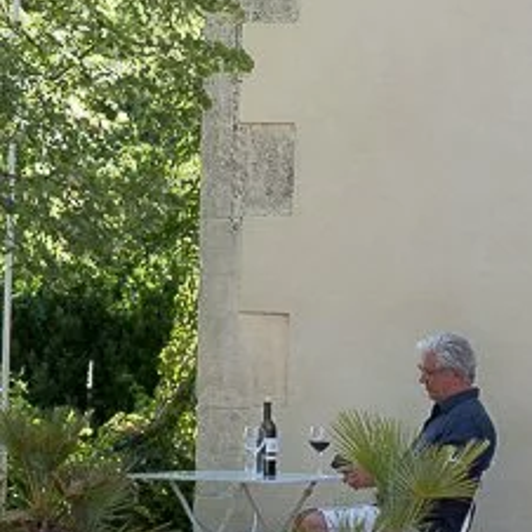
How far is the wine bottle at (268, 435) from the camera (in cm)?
2328.0
